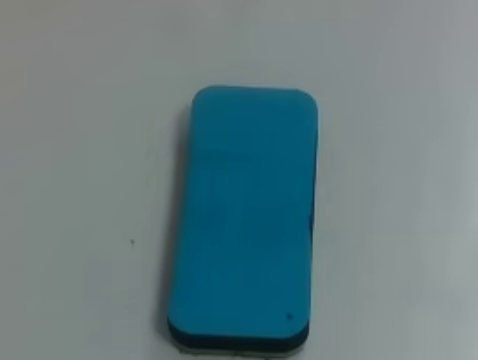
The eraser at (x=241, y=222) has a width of 2.0 in.
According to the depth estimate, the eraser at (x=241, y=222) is 15.6 in from the camera.
